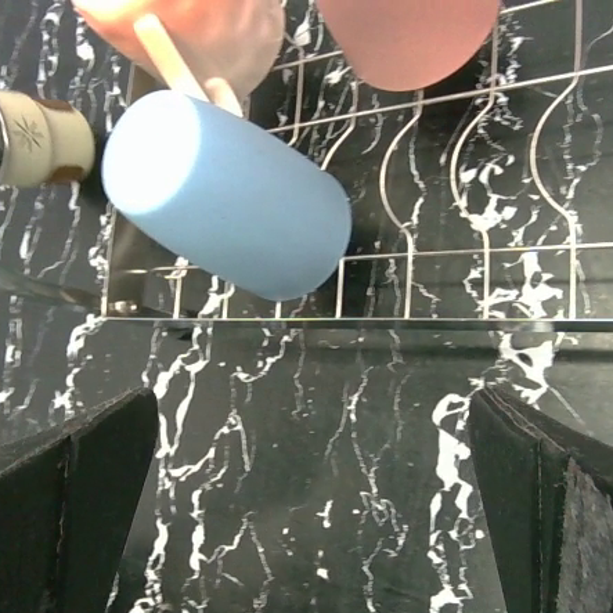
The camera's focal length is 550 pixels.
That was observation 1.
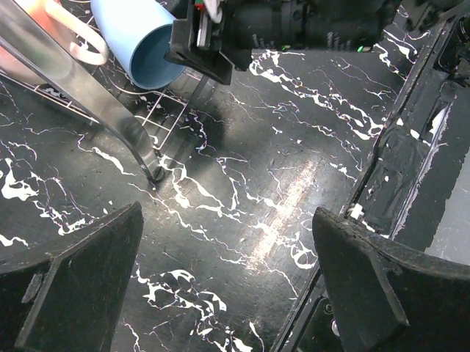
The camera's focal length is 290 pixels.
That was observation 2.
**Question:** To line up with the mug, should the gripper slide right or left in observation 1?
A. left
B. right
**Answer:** B. right

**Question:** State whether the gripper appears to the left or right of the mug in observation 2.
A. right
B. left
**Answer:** A. right

